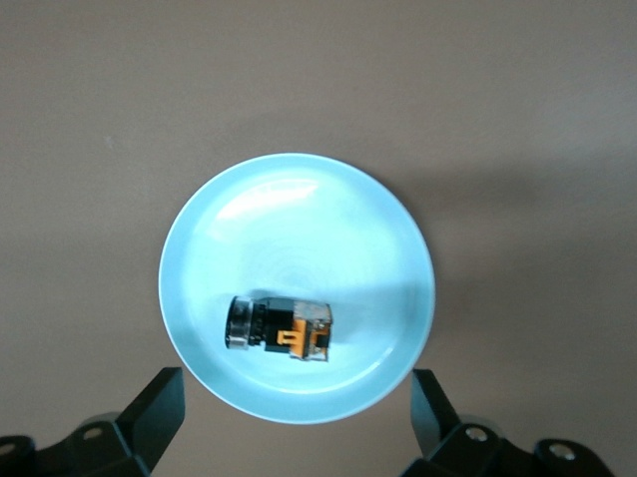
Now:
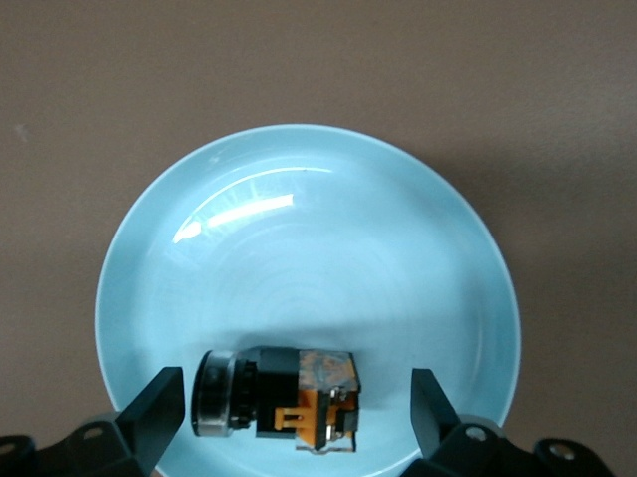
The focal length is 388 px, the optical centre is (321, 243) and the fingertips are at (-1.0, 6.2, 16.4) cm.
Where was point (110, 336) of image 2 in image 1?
[167, 287]
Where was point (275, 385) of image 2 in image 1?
[278, 316]
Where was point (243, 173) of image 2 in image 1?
[263, 181]
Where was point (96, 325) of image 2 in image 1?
[159, 279]
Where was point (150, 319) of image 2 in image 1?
[193, 277]
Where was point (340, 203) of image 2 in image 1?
[327, 204]
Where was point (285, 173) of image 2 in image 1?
[291, 183]
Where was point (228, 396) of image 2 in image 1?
[249, 323]
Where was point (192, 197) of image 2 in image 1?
[228, 195]
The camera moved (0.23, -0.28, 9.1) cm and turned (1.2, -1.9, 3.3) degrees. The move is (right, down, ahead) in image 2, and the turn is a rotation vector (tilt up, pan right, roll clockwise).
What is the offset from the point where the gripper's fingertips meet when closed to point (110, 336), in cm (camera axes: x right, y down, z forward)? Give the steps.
Match in image 1: (167, 287)
Lens distortion: small
Without the rotation = (167, 287) rotated by (-1.2, 1.9, -3.3) degrees = (184, 303)
Parallax in x = 184 - 110 = 74 px
Pixels from centre = 184 - 321 = -137 px
Depth = (focal length * move right - pixels from centre * move ahead) / parallax = (388 * 0.23 - (-137) * 9.1) / 74 = (89.24 - (-1246.7)) / 74 = 1335.94 / 74 = 18.1 cm
Right of the camera: about -10.0 cm
Down from the camera: about 4.4 cm
From the fingertips = (right, down, depth) - fingertips = (-10.0, 4.4, 18.1) - (-1.0, 6.2, 16.4) = (-9.0, -1.8, 1.7) cm
Between the fingers? no
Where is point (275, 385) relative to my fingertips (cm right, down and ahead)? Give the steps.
Match in image 1: (278, 316)
Lens distortion: small
Without the rotation = (278, 316) rotated by (-1.2, 1.9, -3.3) degrees = (295, 326)
Parallax in y = 326 - 385 = -59 px
Pixels from centre = 326 - 243 = 83 px
Depth = (focal length * move down - pixels from centre * move ahead) / parallax = (388 * (-0.28) - 83 * 9.1) / (-59) = (-108.64 - 755.3) / (-59) = -863.94 / (-59) = 14.6 cm
Right of the camera = (x - centre x) * depth / focal length = (275 - 321) * 14.6 / 388 = -1.7 cm
Down from the camera = (y - centre y) * depth / focal length = (385 - 243) * 14.6 / 388 = 5.3 cm
From the fingertips = (right, down, depth) - fingertips = (-1.7, 5.3, 14.6) - (-1.0, 6.2, 16.4) = (-0.7, -0.9, -1.8) cm
Between the fingers? maybe
